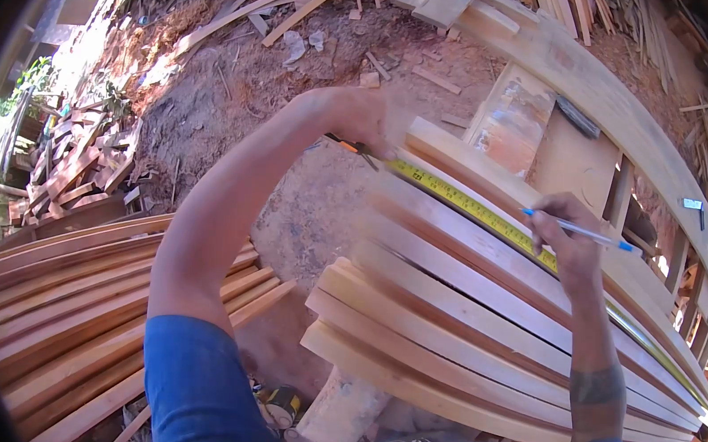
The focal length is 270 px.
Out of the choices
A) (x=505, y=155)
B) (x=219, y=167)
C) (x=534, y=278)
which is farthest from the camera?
(x=505, y=155)

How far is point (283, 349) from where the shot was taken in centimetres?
127.7

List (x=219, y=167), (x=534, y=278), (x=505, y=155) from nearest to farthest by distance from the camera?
(x=219, y=167) → (x=534, y=278) → (x=505, y=155)

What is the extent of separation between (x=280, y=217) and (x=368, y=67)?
91.5 centimetres

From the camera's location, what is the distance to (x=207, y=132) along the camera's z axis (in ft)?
4.147

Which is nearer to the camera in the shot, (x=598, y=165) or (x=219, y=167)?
(x=219, y=167)

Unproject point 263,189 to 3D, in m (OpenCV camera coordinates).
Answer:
(-0.085, -0.030, 0.246)

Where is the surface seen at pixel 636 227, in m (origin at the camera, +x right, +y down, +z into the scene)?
(1.061, 0.005, 0.613)

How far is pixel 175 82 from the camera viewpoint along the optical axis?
4.328 feet

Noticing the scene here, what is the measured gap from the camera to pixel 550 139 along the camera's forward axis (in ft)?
1.506

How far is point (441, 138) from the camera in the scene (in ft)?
1.153

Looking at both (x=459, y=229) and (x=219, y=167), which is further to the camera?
(x=459, y=229)

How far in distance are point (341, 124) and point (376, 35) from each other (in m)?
1.364

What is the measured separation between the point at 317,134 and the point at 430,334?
297mm

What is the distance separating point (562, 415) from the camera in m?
0.293

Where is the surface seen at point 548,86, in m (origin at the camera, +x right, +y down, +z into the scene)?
(0.422, -0.314, 0.439)

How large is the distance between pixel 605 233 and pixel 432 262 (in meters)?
0.486

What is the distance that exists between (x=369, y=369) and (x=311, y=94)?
363 millimetres

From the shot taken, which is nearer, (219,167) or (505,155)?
(219,167)

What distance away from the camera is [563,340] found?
0.314m

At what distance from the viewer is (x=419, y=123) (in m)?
0.359

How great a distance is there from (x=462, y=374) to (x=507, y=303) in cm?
12.6

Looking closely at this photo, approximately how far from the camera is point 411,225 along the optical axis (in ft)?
1.209
